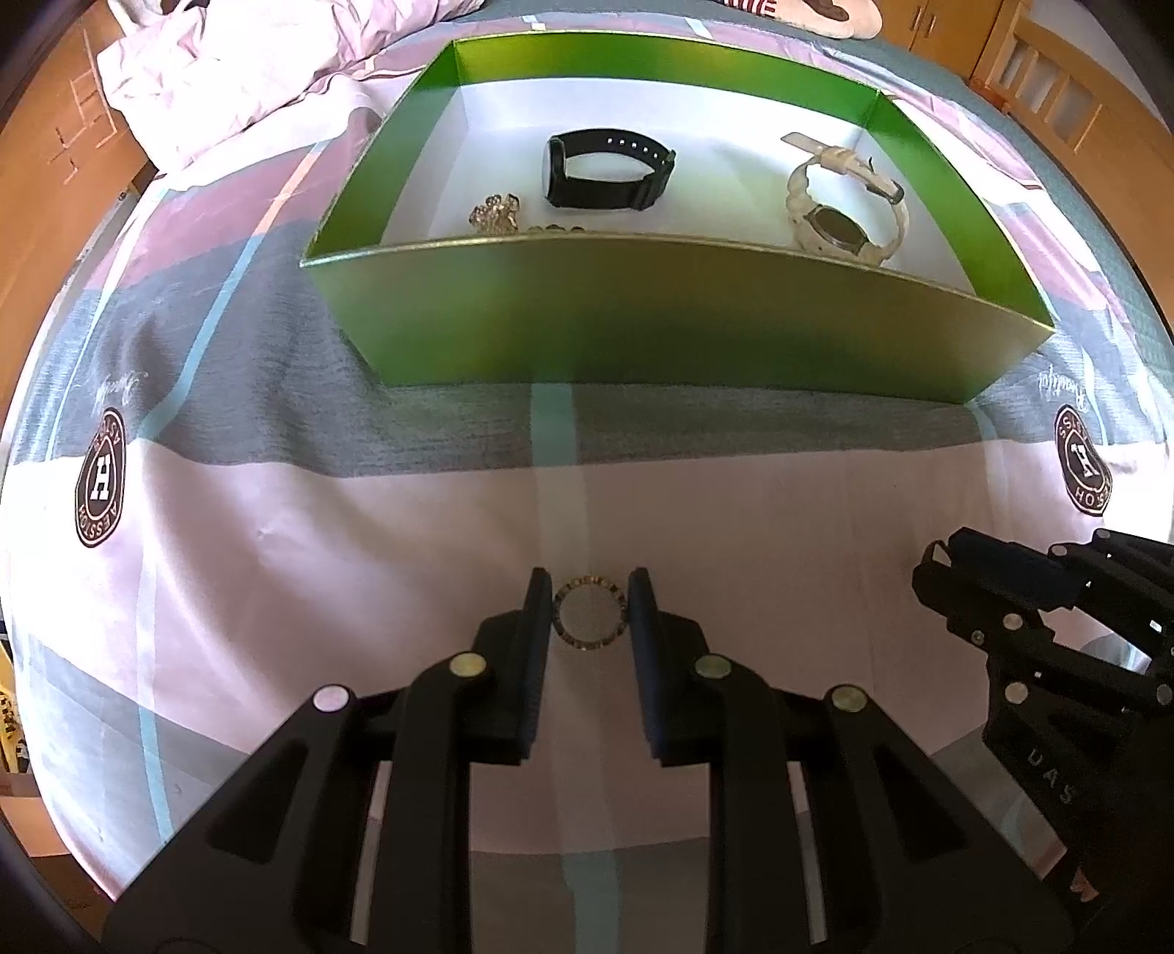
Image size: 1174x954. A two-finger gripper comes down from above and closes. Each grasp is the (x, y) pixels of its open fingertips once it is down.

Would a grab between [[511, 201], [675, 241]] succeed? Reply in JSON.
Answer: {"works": false, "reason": "slips"}

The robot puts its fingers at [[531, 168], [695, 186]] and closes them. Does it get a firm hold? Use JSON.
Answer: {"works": true}

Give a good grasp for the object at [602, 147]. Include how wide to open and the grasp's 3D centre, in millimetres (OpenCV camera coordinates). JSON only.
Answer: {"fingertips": [[531, 170], [693, 183]], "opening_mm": 85, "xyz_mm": [13, -152, 199]}

